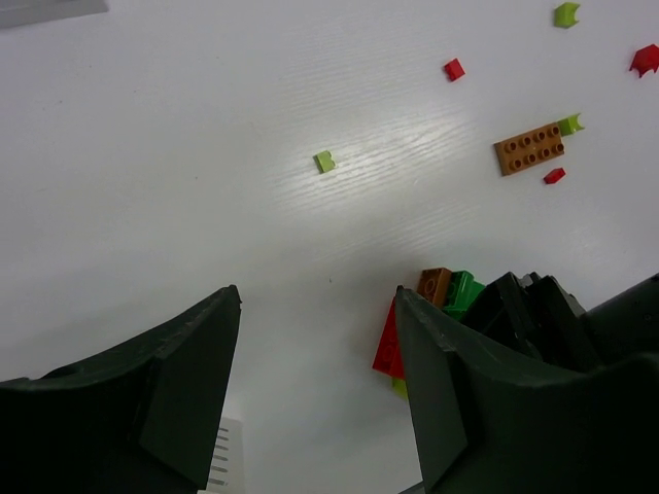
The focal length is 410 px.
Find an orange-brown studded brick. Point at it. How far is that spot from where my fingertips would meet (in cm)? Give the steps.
Where the fingertips would meet: at (315, 297), depth ≈ 14.9 cm
Orange-brown studded brick: at (527, 149), depth ≈ 36.6 cm
Forward = object depth - fingertip depth = 36.6 - 14.9 = 21.7 cm
Right of the fingertips ≈ 18.4 cm
Down from the fingertips ≈ -10.8 cm
Straight-line distance = √(forward² + right² + down²) = √(21.7² + 18.4² + (-10.8)²) = 30.4 cm
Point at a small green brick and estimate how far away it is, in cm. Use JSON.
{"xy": [325, 164], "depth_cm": 32.6}
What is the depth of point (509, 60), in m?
0.36
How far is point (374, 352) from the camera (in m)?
0.35
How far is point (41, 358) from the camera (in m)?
0.29
